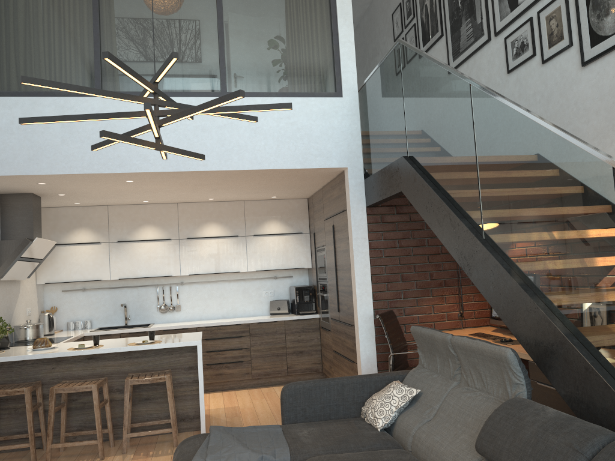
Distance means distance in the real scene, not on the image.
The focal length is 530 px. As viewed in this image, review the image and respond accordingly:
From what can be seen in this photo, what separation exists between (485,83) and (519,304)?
124 inches

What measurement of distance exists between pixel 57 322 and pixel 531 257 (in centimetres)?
608

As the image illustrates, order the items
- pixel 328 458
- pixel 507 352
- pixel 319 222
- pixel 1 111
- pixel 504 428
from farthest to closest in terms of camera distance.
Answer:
1. pixel 319 222
2. pixel 1 111
3. pixel 328 458
4. pixel 507 352
5. pixel 504 428

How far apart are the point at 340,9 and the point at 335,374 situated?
156 inches

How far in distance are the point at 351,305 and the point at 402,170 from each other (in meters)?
1.66

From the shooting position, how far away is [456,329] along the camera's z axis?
5.22m

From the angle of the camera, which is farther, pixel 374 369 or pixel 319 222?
pixel 319 222

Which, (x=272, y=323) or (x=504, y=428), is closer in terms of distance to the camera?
(x=504, y=428)

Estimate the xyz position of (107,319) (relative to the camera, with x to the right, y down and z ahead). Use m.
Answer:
(-2.60, 1.15, 6.93)

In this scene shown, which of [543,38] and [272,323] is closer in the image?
[543,38]

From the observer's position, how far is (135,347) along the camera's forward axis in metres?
4.69

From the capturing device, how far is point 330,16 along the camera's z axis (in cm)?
535

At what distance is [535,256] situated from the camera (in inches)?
104

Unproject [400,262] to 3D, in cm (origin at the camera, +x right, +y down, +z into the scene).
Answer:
(91, 31, 522)

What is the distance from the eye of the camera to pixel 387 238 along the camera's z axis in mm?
5218

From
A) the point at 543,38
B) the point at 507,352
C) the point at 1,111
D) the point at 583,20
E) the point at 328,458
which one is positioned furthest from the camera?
the point at 1,111

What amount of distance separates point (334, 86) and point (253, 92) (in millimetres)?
820

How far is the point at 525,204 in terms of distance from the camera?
106 inches

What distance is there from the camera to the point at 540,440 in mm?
2100

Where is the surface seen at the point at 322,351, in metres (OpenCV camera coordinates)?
(0.19, 1.54, 6.78)

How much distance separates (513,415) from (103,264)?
556 cm

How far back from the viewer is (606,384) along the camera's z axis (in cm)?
214

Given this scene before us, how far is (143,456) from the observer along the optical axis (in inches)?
170
